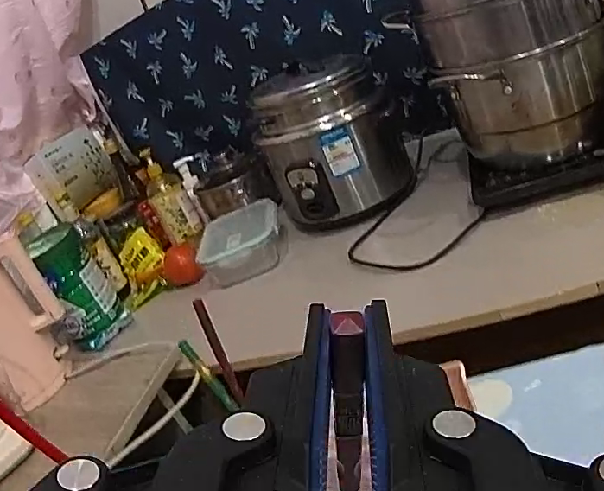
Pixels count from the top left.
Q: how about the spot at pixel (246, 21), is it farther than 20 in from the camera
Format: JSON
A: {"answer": true}
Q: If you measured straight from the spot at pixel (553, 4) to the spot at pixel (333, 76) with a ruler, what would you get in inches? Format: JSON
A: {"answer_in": 14.5}
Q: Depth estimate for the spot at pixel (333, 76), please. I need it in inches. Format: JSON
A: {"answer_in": 32.4}
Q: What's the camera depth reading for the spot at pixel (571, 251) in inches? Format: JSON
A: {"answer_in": 23.1}
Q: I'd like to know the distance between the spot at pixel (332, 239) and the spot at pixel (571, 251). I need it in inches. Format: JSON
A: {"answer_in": 16.6}
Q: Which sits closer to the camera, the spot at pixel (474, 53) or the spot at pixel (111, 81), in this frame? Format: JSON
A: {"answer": "spot at pixel (474, 53)"}
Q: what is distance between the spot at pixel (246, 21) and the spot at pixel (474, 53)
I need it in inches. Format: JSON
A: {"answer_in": 22.9}
